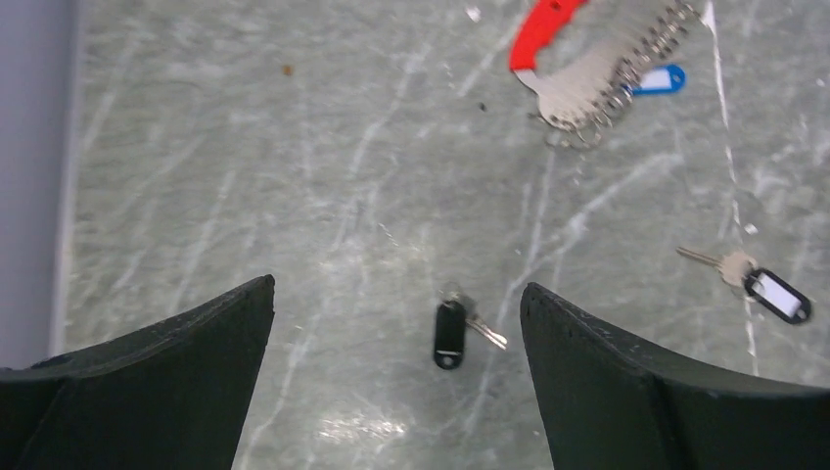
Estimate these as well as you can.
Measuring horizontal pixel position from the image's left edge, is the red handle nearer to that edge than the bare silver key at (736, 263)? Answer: yes
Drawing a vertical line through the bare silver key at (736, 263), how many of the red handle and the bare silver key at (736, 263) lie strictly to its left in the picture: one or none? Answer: one
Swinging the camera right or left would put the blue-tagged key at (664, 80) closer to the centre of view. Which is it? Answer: right
